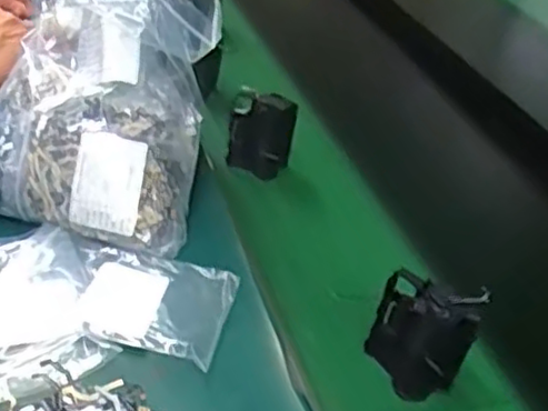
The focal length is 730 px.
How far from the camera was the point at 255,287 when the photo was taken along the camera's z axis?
1.718 ft

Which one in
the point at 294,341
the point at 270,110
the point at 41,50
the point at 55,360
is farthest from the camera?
the point at 270,110

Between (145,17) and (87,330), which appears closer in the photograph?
(87,330)

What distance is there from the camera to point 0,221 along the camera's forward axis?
0.535 m

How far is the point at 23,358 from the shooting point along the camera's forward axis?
436 millimetres

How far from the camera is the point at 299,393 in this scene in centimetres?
45.4

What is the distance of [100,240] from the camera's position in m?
0.523

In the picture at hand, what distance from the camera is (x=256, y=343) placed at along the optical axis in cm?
47.8

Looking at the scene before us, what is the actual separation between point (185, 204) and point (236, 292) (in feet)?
0.264

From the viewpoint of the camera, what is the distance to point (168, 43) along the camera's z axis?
1.705 ft

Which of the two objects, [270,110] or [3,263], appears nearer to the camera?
[3,263]

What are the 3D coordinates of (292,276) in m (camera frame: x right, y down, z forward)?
(0.011, 0.050, 0.538)

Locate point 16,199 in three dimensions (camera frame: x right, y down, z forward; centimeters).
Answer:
(-19.5, -0.4, 52.9)

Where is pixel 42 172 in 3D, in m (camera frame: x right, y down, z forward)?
(-0.168, -0.024, 0.512)

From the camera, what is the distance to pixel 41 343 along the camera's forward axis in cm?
44.7

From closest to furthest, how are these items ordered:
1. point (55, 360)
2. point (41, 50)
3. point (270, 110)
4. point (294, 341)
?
point (55, 360), point (294, 341), point (41, 50), point (270, 110)

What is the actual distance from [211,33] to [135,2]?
59mm

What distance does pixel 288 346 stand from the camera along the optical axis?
1.602 ft

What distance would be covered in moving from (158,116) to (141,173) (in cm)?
5.4

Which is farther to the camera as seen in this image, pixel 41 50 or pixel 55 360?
pixel 41 50

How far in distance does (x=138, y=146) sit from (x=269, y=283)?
0.445 feet

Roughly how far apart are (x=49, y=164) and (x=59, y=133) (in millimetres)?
24

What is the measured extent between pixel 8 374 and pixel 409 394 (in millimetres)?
248
